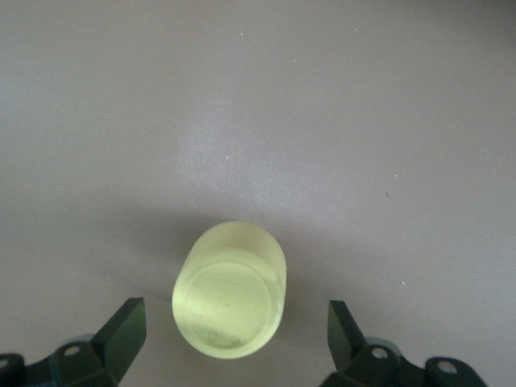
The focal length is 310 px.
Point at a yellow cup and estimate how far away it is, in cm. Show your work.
Pixel: (228, 296)
Endpoints: (180, 272), (283, 307)
Apparent span = sqrt((283 - 180)^2 + (307 - 272)^2) = 109 px
Physical span: about 5.5 cm
Depth = focal length * physical span / apparent span = 310 * 5.5 / 109 = 15.6 cm
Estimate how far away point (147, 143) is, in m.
0.237
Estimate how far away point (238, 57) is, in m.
0.241
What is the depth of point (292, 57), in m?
0.242
